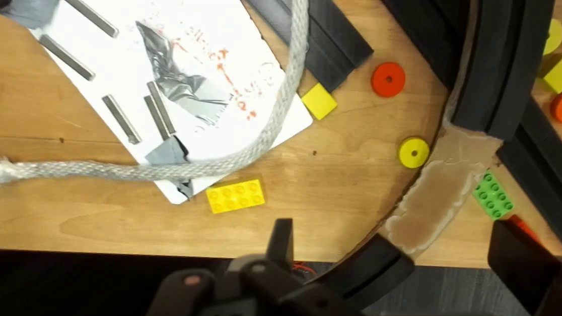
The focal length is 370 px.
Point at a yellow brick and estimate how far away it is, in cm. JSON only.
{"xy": [234, 195], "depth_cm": 44.8}
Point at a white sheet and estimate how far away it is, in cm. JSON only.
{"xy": [116, 66], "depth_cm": 39.5}
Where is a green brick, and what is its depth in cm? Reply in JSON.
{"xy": [494, 195], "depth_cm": 45.9}
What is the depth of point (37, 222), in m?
0.466
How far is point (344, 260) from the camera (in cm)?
48.1
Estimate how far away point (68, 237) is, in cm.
47.6
